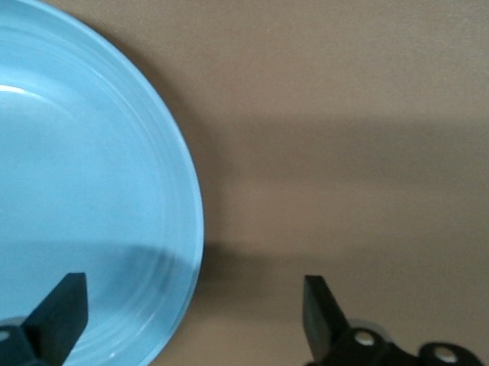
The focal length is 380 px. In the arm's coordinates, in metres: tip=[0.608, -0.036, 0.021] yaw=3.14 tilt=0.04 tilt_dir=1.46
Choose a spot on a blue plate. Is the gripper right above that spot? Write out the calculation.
Blue plate: at (50, 165)
Going straight down, the gripper lands at: (199, 282)
Gap right in the image: about -0.068 m
Gap up in the image: about 0.050 m
Image right, in the arm's axes = (cos(yaw), sin(yaw)) = (cos(3.14), sin(3.14)) = (-1.000, 0.002)
Image up, in the arm's axes = (-sin(yaw), cos(yaw)) = (-0.002, -1.000)
Move = gap right * image right + gap up * image up = -0.068 * (-1.000, 0.002) + 0.050 * (-0.002, -1.000) = (0.068, -0.050) m
Target = tip + move = (0.608, -0.036) + (0.068, -0.050) = (0.676, -0.086) m
Length of the move = sqrt(0.068^2 + (-0.050)^2) = 0.084 m
Lined up (within 0.02 m)? 0.084 >= 0.02, so no
